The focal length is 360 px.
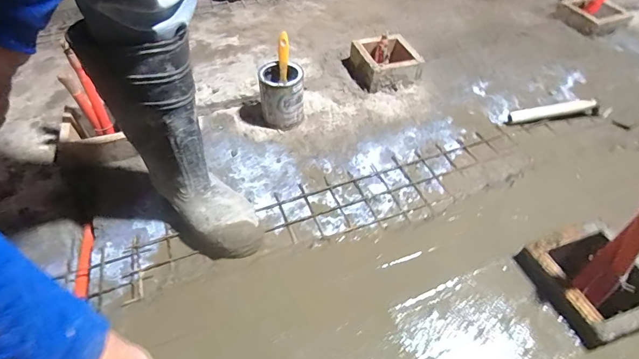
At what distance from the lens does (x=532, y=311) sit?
57.7 centimetres

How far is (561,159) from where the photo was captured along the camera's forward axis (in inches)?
30.61

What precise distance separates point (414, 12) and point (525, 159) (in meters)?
0.709

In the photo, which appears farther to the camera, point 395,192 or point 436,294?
point 395,192

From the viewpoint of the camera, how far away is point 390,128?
0.888 meters

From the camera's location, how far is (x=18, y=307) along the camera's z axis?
27.8cm

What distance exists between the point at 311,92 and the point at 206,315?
0.613m

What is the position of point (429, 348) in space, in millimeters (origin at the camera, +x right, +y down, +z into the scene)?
(155, 240, 538)

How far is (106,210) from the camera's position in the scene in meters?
0.748

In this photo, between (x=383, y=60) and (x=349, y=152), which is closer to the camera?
(x=349, y=152)

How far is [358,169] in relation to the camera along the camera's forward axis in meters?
0.800

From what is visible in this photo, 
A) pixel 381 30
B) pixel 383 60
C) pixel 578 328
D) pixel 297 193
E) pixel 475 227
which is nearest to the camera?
pixel 578 328

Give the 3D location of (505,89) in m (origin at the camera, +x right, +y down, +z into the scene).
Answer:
(0.503, -0.248, 1.001)

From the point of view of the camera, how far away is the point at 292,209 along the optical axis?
2.405 ft

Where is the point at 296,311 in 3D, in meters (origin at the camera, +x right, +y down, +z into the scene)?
(-0.038, 0.205, 0.577)

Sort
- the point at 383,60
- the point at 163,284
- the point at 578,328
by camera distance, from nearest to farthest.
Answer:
the point at 578,328 → the point at 163,284 → the point at 383,60

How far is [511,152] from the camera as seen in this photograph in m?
0.817

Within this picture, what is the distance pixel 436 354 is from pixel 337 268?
18.7 cm

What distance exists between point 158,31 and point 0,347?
1.177ft

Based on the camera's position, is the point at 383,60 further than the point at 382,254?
Yes

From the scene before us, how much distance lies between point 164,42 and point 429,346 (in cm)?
55.7

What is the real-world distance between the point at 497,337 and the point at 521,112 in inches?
22.27

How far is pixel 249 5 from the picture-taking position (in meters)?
1.329
